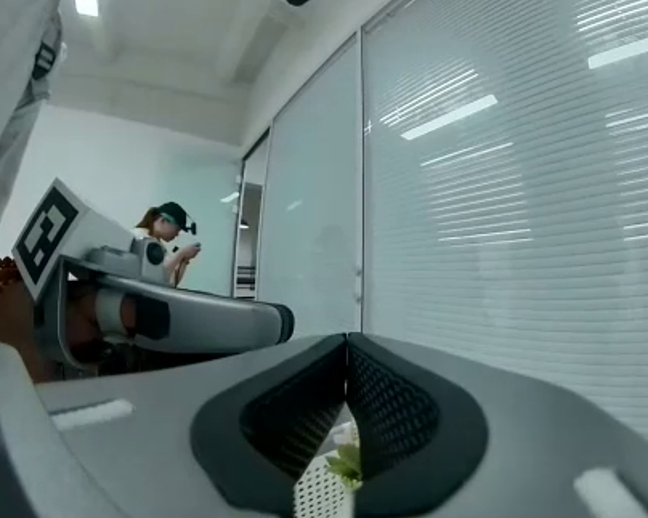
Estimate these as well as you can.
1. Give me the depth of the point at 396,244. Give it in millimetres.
760 millimetres
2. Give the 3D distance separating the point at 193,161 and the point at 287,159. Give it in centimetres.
169 centimetres
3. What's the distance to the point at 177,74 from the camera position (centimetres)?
229 centimetres
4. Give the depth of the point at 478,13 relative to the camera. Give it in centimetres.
43 centimetres
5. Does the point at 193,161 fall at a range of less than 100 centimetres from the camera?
no
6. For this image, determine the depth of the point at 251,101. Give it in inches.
104 inches
